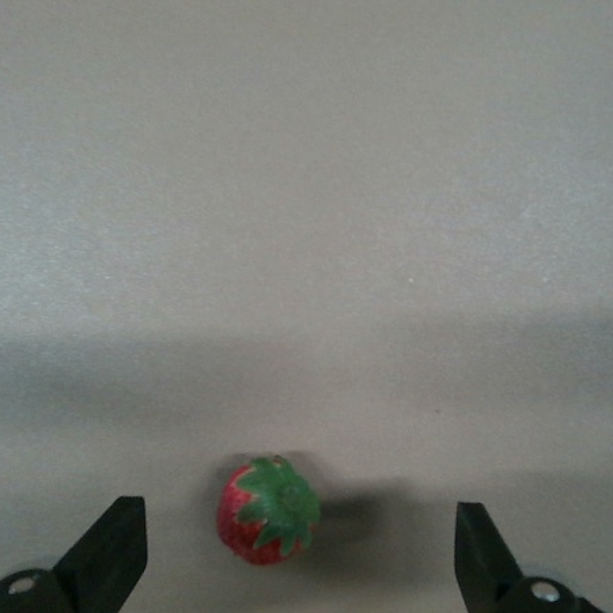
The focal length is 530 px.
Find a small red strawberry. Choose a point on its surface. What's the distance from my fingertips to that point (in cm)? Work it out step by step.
Where the fingertips would meet: at (301, 531), depth ≈ 16.4 cm
Small red strawberry: at (268, 513), depth ≈ 15.1 cm
Ahead = object depth - fingertip depth = 15.1 - 16.4 = -1.3 cm
Right of the fingertips ≈ -0.9 cm
Down from the fingertips ≈ -1.0 cm
Total distance = sqrt(ahead^2 + right^2 + down^2) = sqrt((-1.3)^2 + (-0.9)^2 + (-1.0)^2) = 1.9 cm
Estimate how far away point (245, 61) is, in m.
0.173
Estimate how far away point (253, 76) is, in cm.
17.3
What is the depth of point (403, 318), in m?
0.177
